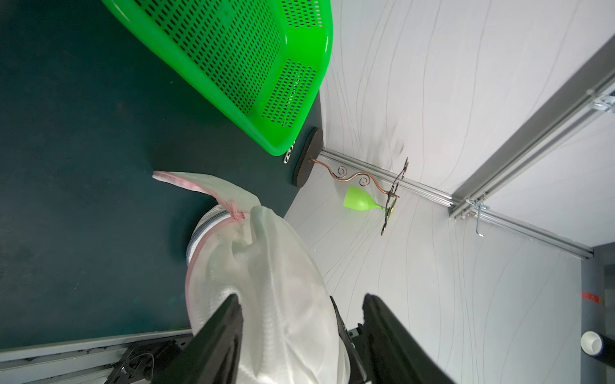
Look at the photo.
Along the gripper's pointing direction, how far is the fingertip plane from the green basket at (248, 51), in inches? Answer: 14.4 inches.
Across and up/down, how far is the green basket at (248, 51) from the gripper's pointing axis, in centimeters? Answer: It's 9.4 centimeters to the left and 11.3 centimeters up in the gripper's frame.
